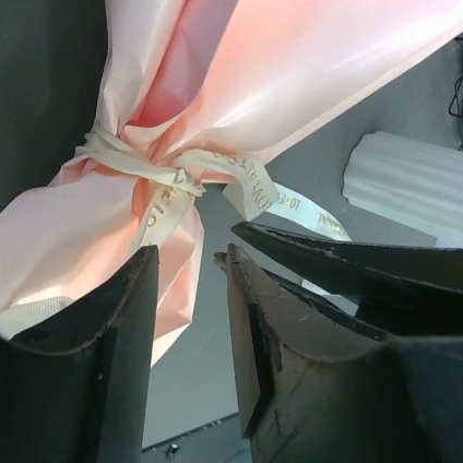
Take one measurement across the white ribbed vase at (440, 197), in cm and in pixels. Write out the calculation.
Actual size ~ 8.2 cm
Endpoints: (431, 235), (452, 149)
Size in pixels = sqrt((452 - 431)**2 + (235 - 149)**2) = 89 px
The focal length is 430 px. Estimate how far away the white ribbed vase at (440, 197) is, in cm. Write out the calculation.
Depth = focal length * actual size / size in pixels = 430 * 8.2 / 89 = 39.6 cm
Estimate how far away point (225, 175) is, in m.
0.205
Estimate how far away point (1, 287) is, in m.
0.157
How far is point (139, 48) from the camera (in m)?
0.154
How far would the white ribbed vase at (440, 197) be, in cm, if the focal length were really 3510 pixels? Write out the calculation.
Depth = focal length * actual size / size in pixels = 3510 * 8.2 / 89 = 323.4 cm
